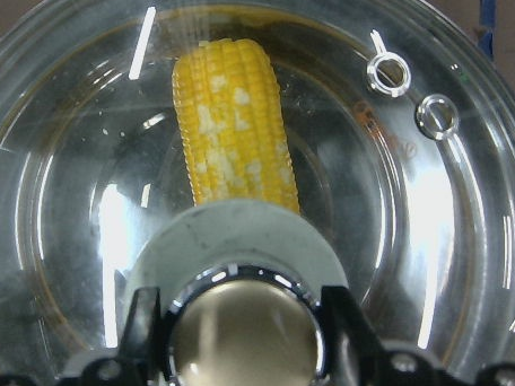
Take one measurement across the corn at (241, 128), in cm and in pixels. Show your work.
Physical size ≈ 4.7 cm
Edge pixels: (182, 139), (282, 122)
Size in the image = √((282 − 182)² + (139 − 122)²) = 101 px
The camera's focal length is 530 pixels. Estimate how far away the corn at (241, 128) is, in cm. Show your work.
Distance = focal length × physical size / size in the image = 530 × 4.7 / 101 = 24.7 cm
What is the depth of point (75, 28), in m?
0.200
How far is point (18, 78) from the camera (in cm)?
20.0
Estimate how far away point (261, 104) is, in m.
0.236
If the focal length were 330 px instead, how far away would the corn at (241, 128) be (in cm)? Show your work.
Distance = focal length × physical size / size in the image = 330 × 4.7 / 101 = 15.4 cm
